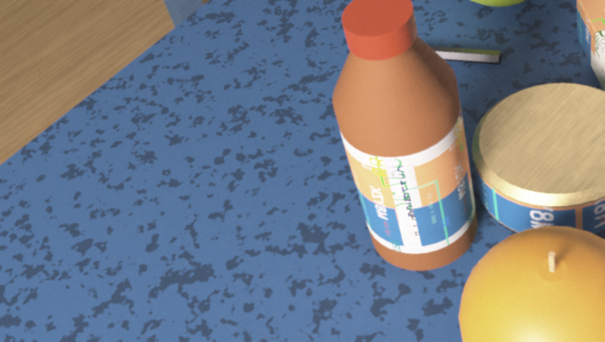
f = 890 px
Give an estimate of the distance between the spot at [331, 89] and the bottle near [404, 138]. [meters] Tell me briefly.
0.185 metres or so.
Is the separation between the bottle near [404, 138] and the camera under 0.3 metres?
no
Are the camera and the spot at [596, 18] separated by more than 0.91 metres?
no
